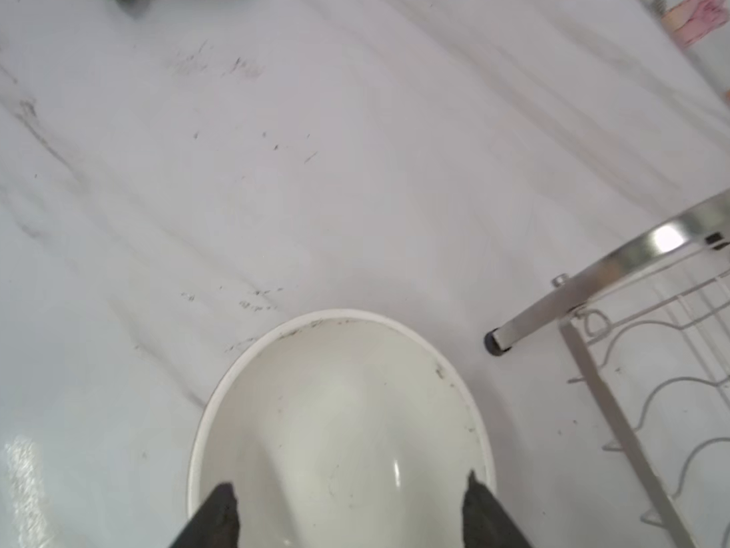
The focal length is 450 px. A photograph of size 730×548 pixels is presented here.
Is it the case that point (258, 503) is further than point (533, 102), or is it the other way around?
point (533, 102)

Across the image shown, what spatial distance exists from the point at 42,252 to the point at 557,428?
34.1 cm

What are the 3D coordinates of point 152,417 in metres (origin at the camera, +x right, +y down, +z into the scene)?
(-0.119, 0.074, 0.249)

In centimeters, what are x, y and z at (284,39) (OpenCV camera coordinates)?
(-6.9, -18.7, 36.8)

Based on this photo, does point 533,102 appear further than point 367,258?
Yes

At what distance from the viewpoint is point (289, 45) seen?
367 millimetres

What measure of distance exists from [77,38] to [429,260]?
0.309 metres

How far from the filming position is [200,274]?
0.927ft

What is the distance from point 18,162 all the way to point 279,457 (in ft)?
0.826

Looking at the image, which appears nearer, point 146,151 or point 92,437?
point 92,437

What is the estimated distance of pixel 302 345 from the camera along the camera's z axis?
7.35 inches

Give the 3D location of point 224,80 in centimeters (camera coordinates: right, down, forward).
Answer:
(-11.1, -14.3, 34.0)

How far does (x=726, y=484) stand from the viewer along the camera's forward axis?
0.310 metres

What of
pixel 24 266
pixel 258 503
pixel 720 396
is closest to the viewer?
pixel 258 503

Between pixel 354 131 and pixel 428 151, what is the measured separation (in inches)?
2.41

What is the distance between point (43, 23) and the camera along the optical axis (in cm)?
32.3

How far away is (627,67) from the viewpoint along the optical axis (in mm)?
447

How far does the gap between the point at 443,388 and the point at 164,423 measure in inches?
6.22

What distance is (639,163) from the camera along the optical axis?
1.320ft

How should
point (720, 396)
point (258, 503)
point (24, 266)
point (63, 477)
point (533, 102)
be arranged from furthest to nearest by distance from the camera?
point (533, 102) → point (720, 396) → point (24, 266) → point (63, 477) → point (258, 503)

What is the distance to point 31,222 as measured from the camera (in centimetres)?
27.1

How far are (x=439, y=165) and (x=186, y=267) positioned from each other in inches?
8.00

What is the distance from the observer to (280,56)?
0.360 meters
